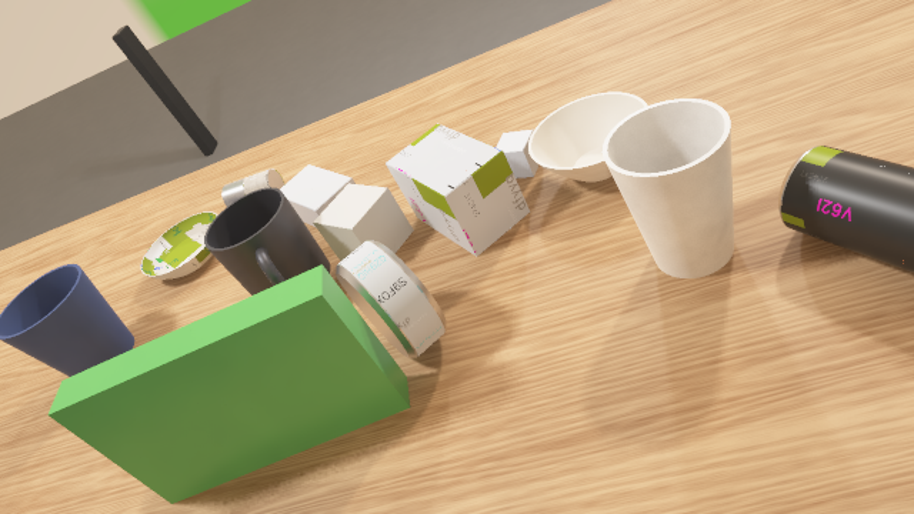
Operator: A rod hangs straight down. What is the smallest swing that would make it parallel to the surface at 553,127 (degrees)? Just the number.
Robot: 32
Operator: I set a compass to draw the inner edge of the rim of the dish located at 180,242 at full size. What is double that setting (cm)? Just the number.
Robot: 9.5
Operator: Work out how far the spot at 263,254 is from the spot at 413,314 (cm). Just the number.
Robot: 16.1
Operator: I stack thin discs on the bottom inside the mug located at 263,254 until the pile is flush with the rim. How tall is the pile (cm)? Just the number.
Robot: 7.7
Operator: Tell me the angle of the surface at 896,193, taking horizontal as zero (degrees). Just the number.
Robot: 19
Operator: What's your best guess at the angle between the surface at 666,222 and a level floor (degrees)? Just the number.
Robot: 83
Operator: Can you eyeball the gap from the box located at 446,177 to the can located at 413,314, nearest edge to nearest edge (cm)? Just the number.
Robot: 6.3
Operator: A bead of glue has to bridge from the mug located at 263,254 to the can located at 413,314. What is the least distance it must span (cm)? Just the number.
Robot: 6.5
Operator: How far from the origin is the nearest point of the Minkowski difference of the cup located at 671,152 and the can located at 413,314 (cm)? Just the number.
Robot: 13.7
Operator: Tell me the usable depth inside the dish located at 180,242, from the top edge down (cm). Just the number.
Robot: 1.6
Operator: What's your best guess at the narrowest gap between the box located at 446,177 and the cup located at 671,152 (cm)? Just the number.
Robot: 11.0
